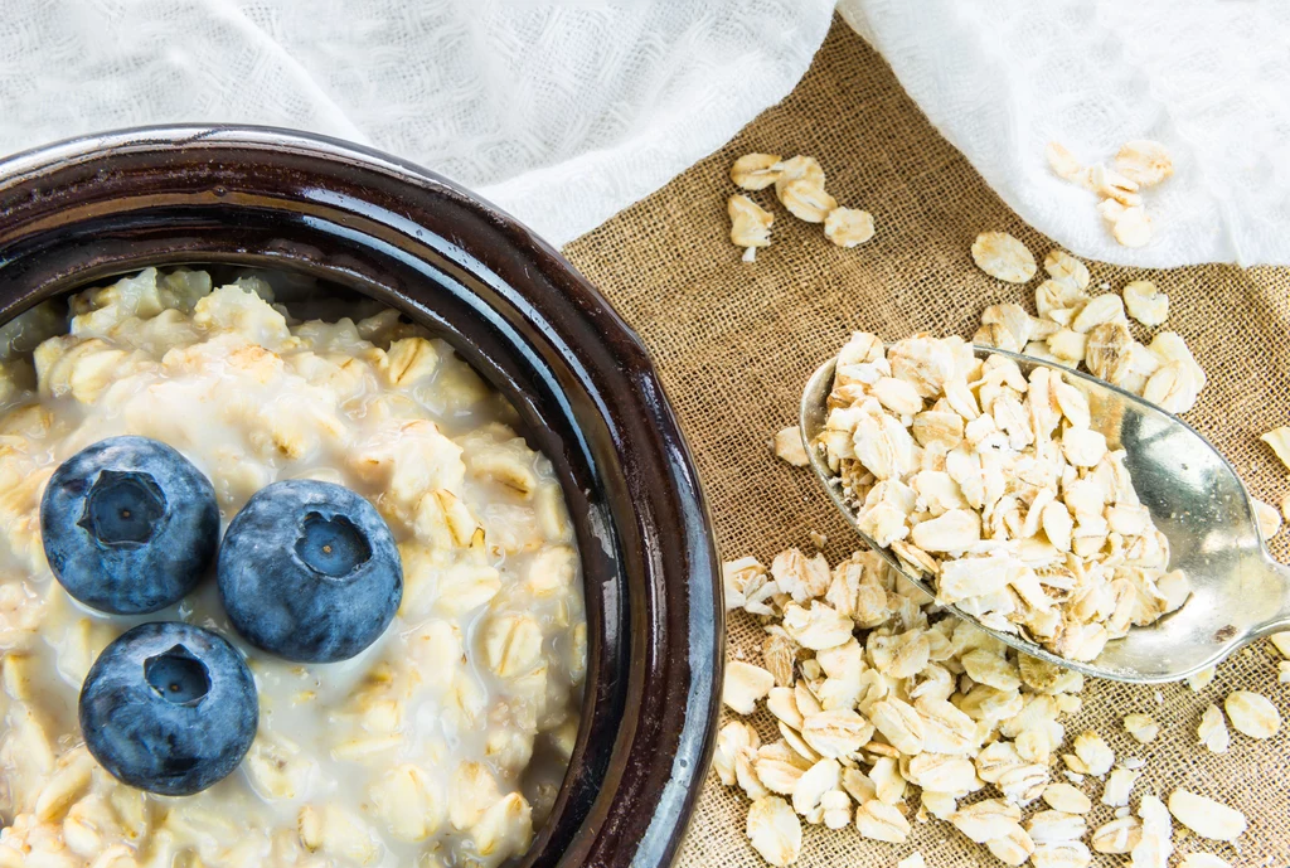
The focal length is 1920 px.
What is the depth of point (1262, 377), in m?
0.236
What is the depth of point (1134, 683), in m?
0.224
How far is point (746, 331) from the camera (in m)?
0.236
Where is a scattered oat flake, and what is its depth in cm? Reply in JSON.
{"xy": [1206, 815], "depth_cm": 22.2}
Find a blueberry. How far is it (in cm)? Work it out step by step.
Position in the image: (310, 572)
Opposite edges: (242, 509), (379, 635)
Apparent size = sqrt((379 - 242)^2 + (635 - 509)^2) = 186 px
Real size: about 1.6 cm
Distance from the camera = focal length * real size / apparent size = 1920 * 1.6 / 186 = 16.5 cm
